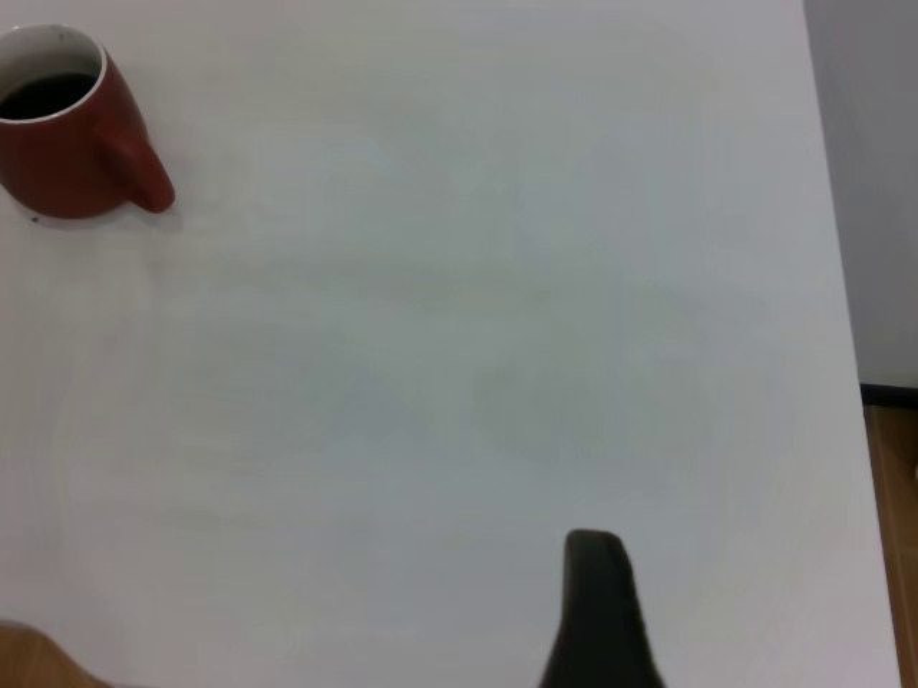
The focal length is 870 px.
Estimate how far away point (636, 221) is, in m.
0.59
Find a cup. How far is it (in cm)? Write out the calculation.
Pixel: (66, 136)
Edges: (87, 36), (87, 217)
Size in pixels = 217 − 36 = 181 px
Physical size ≈ 10.9 cm
Depth = focal length × physical size / size in pixels = 870 × 10.9 / 181 = 52.4 cm
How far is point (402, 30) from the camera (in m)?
0.66
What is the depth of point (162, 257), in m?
0.56
